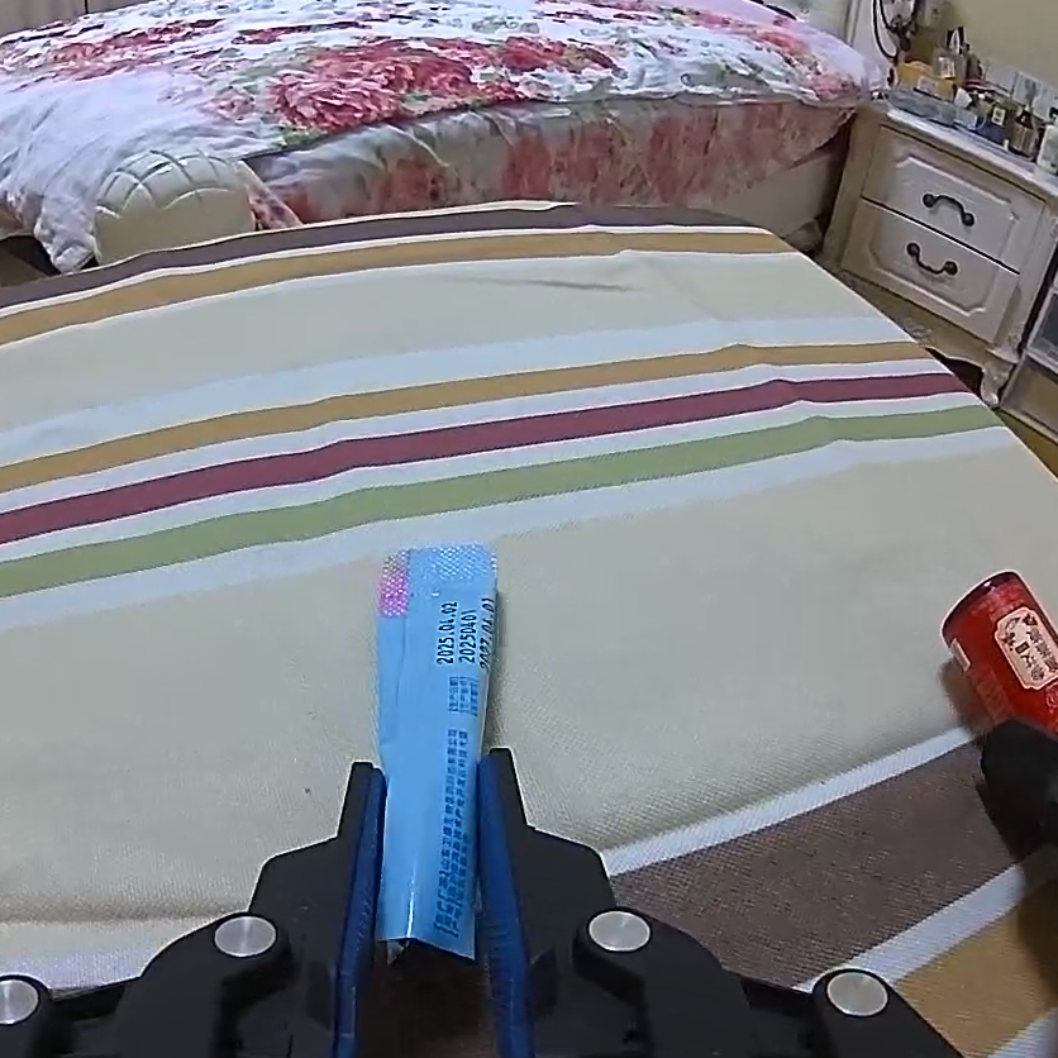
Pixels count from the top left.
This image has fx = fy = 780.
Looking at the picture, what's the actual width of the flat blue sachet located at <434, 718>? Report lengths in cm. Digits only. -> 1.7
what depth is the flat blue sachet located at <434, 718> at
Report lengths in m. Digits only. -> 0.128
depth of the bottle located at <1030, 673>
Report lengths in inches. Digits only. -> 4.8
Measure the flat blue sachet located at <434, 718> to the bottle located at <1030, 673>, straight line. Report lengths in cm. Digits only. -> 12.0
